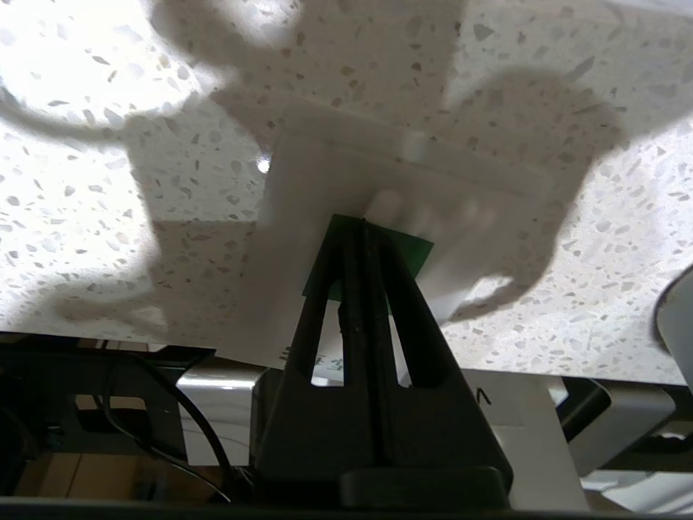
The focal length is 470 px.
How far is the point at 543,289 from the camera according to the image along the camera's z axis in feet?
0.502

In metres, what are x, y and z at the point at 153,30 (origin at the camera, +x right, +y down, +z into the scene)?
(-0.038, -0.045, 0.091)

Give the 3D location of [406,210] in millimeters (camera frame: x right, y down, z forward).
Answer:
(16, -13, 127)

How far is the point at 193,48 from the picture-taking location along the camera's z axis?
3.71 inches

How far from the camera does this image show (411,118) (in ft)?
0.355

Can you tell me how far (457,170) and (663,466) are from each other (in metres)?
0.481

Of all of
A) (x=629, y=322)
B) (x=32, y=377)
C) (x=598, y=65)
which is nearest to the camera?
(x=598, y=65)

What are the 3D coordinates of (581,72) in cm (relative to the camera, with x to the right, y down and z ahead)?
(4.9, -3.9, 10.3)

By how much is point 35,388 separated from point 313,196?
0.301 metres

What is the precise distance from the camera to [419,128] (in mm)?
110

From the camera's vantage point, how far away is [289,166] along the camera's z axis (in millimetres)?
116

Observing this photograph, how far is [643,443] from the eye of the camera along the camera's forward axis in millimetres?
431

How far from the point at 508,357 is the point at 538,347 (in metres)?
0.011

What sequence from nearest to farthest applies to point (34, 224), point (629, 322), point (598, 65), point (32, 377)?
1. point (598, 65)
2. point (34, 224)
3. point (629, 322)
4. point (32, 377)

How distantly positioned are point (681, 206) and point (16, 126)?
0.551 feet

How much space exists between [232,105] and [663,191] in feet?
0.363

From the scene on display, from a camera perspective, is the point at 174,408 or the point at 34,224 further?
the point at 174,408

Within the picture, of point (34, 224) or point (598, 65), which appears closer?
point (598, 65)

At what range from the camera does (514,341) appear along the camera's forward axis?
6.83 inches

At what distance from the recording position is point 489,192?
0.124m

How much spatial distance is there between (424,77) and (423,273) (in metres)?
0.061

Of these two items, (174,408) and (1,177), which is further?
(174,408)

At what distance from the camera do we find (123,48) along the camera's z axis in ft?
0.307
